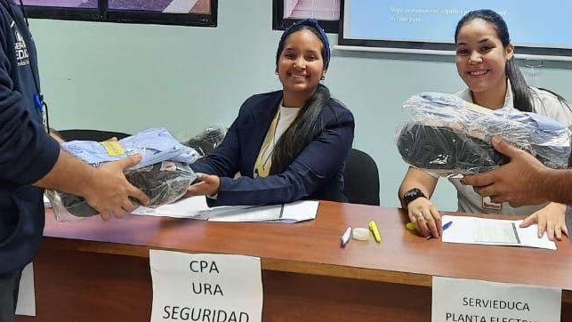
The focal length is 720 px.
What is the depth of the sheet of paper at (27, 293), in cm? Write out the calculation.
Edge pixels: (28, 264), (28, 316)
Real size ≈ 12.4 cm
Size in the image = 316 - 264 = 52 px
Distance from the camera = focal length × real size / size in the image = 720 × 12.4 / 52 = 171.7 cm
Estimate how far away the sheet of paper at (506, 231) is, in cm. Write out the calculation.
Edge pixels: (441, 233), (554, 241)
Real size ≈ 28.3 cm
Size in the image = √((554 - 441)² + (241 - 233)²) = 113 px
Distance from the camera = focal length × real size / size in the image = 720 × 28.3 / 113 = 180.3 cm
